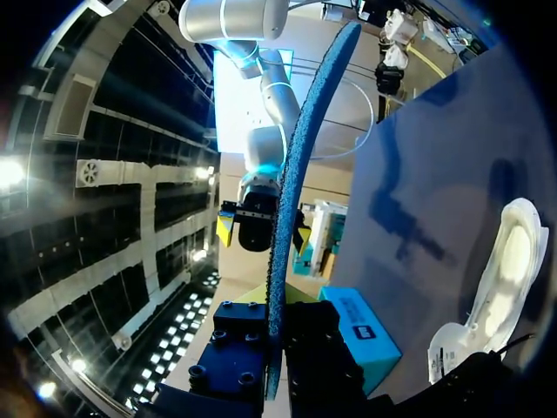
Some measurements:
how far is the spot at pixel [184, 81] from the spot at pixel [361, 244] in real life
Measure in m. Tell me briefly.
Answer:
Approximately 5.70 meters.
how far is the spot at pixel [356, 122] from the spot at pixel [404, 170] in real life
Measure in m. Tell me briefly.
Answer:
Approximately 1.78 meters.
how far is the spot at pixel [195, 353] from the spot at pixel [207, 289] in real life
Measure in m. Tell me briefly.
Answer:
Approximately 4.69 meters.
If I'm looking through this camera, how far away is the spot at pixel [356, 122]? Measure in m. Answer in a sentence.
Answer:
It's roughly 1.82 meters from the lens.
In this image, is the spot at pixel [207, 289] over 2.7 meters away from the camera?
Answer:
Yes.
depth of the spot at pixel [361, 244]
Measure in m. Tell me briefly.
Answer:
0.65 meters or so.
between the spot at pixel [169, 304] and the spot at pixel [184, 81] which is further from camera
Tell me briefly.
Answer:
Looks like the spot at pixel [169, 304].
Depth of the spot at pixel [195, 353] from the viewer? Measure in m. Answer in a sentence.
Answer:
It's about 1.49 meters away.
